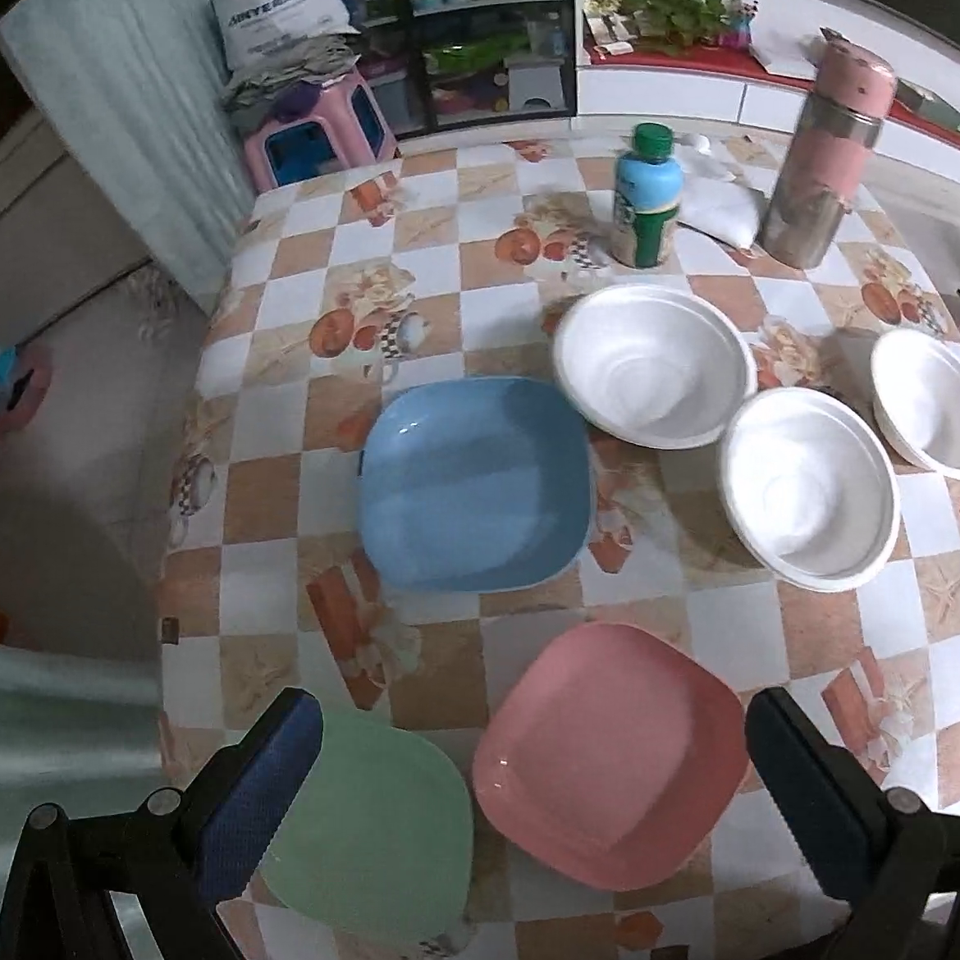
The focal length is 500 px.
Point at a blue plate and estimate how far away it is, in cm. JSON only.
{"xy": [473, 498], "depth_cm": 31.5}
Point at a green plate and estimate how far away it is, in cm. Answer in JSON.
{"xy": [368, 853], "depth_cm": 25.5}
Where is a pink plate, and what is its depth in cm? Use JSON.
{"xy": [610, 761], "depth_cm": 27.2}
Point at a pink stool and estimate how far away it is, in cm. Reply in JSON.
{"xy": [295, 153], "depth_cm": 105.0}
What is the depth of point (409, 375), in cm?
34.6
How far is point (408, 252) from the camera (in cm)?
38.1
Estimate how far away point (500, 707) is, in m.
0.256
